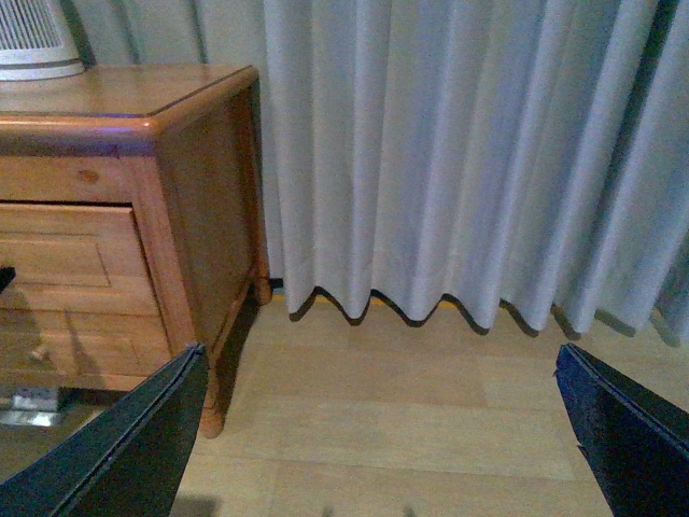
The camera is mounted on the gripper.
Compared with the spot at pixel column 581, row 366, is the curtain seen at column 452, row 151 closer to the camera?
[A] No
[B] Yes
A
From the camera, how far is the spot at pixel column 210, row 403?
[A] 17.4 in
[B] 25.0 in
B
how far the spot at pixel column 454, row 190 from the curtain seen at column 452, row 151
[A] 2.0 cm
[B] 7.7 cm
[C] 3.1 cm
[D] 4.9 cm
B
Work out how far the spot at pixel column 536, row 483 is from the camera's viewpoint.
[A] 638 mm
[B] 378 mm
A
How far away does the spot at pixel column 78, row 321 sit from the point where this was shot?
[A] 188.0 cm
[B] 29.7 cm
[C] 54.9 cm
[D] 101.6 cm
C
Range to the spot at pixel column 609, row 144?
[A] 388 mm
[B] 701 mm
B
